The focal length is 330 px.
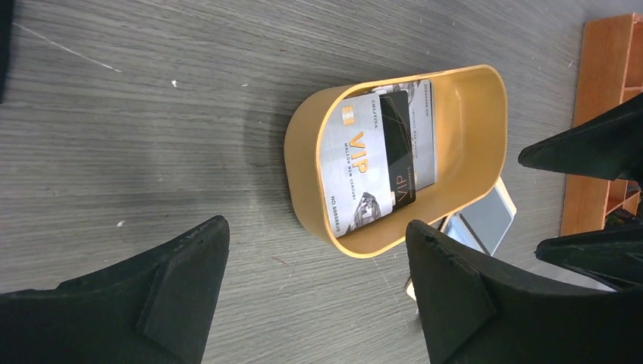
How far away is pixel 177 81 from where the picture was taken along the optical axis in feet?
0.528

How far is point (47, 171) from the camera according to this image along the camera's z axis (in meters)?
0.138

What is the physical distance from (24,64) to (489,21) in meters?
0.343

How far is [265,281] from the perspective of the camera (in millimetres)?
208

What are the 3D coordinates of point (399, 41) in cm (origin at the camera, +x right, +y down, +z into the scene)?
(5.8, -10.6, 24.3)

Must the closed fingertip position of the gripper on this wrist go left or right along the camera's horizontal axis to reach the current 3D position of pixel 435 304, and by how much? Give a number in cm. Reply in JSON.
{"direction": "right", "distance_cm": 4.1}

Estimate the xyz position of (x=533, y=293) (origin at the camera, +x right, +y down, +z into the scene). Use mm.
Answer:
(39, 20, 60)

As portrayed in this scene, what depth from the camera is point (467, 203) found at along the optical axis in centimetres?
25.2

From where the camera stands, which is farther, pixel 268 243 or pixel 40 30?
pixel 268 243

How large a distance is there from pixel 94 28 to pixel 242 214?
0.112m

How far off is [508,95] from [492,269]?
0.325m

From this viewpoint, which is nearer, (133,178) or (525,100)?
(133,178)

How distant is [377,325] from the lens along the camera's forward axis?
27.8cm

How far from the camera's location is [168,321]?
0.296ft

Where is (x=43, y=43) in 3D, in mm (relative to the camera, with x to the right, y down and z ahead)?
(-112, -57, 131)

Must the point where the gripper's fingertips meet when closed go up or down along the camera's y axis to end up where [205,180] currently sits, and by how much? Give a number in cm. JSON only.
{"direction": "up", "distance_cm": 2.0}

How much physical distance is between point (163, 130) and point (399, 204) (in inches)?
6.49

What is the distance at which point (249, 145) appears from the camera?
0.188 metres

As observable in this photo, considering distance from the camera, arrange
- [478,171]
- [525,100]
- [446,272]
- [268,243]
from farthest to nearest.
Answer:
[525,100] > [478,171] > [268,243] > [446,272]

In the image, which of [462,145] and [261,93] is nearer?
[261,93]

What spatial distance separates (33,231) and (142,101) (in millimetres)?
72

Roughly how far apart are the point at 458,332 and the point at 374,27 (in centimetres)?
20.3

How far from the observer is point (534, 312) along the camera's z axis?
5.9 centimetres

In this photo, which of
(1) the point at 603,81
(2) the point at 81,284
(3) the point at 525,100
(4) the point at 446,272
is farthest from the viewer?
(1) the point at 603,81

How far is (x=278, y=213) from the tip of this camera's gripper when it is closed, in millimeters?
61

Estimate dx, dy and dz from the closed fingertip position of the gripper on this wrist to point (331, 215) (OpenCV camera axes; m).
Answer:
(0.009, 0.002, 0.059)

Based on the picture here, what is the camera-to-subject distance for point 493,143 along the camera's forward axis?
0.276 metres
